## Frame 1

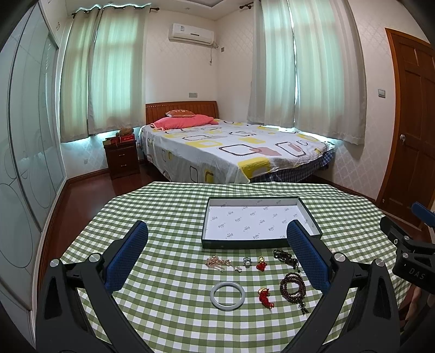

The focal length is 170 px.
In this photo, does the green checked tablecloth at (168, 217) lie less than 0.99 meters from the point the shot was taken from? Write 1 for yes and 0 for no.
1
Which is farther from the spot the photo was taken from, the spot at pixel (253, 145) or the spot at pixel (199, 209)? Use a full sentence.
In terms of distance to the camera, between the spot at pixel (253, 145) and the spot at pixel (199, 209) the larger belongs to the spot at pixel (253, 145).
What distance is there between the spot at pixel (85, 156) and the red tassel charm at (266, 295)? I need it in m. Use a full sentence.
In the real scene, the spot at pixel (85, 156) and the red tassel charm at (266, 295) are separated by 2.666 meters, point to point.
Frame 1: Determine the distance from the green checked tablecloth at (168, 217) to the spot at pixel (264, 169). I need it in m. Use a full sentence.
The distance separating the green checked tablecloth at (168, 217) and the spot at pixel (264, 169) is roughly 0.569 meters.
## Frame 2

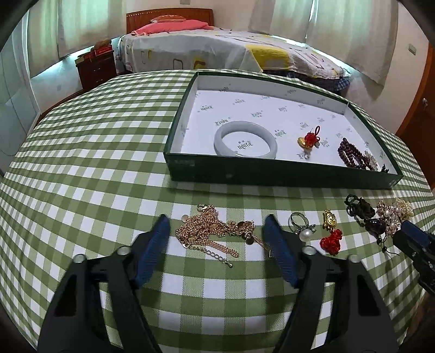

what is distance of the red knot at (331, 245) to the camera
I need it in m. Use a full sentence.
Relative to the camera, the red knot at (331, 245) sits at a depth of 0.108 meters.
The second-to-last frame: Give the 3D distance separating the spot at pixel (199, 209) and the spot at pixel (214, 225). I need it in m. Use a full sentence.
The segment joining the spot at pixel (199, 209) and the spot at pixel (214, 225) has a length of 0.103 meters.
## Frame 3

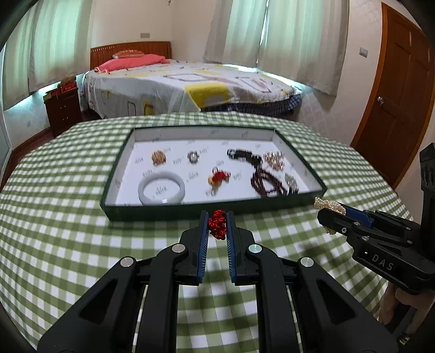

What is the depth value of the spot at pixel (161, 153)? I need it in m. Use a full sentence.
The camera is separated from the spot at pixel (161, 153) by 0.291 meters.
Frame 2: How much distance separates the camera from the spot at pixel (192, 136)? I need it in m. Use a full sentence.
The picture puts the spot at pixel (192, 136) at a depth of 0.185 meters.
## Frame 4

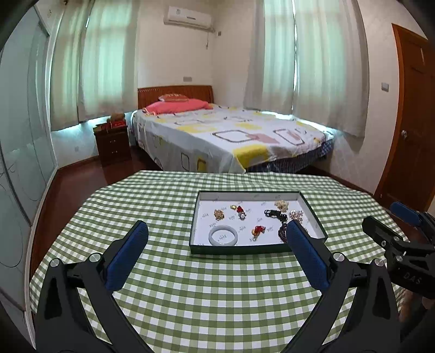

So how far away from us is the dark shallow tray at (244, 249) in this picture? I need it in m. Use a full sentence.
Measured from the camera, the dark shallow tray at (244, 249) is 0.326 meters away.
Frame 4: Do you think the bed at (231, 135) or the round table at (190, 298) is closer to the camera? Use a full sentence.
In the depth comparison of the bed at (231, 135) and the round table at (190, 298), the closer one is the round table.
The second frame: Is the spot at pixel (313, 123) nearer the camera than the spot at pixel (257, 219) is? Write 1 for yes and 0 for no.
0
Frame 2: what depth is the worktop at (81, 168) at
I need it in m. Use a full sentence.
The z-distance from the camera to the worktop at (81, 168) is 0.148 meters.
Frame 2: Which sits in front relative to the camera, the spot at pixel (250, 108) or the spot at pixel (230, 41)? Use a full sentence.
Between the spot at pixel (250, 108) and the spot at pixel (230, 41), the one that comes first in depth is the spot at pixel (250, 108).
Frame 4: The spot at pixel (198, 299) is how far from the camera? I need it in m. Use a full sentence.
The camera sees the spot at pixel (198, 299) at a depth of 0.241 meters.
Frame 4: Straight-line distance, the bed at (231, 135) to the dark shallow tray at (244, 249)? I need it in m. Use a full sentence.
Between the bed at (231, 135) and the dark shallow tray at (244, 249), the distance is 0.728 meters.
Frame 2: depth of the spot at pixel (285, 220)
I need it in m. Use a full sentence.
The camera sees the spot at pixel (285, 220) at a depth of 0.130 meters.
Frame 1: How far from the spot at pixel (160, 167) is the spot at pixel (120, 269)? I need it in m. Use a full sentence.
The vector from the spot at pixel (120, 269) to the spot at pixel (160, 167) has a length of 1.719 meters.
